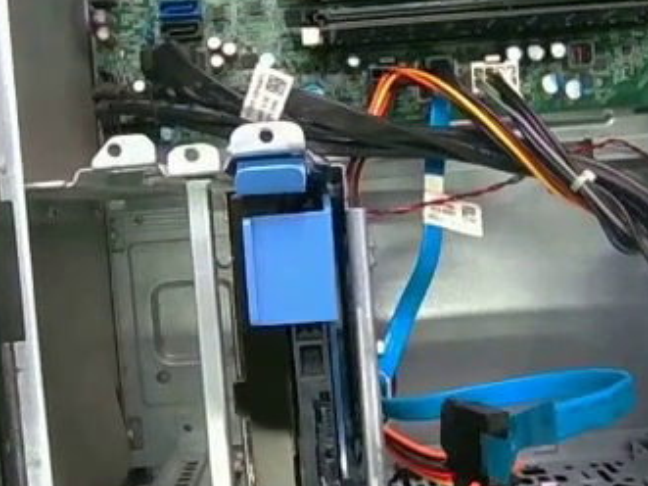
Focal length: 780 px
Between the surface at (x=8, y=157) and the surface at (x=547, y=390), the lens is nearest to the surface at (x=8, y=157).
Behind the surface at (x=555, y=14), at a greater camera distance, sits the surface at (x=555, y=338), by 49 mm.
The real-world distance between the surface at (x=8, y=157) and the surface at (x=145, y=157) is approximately 31 mm.
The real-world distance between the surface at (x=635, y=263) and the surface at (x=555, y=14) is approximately 119 mm.
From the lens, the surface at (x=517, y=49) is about 315 mm away.
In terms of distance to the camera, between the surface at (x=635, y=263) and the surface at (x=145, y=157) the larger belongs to the surface at (x=635, y=263).
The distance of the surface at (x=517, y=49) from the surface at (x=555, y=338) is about 128 mm.
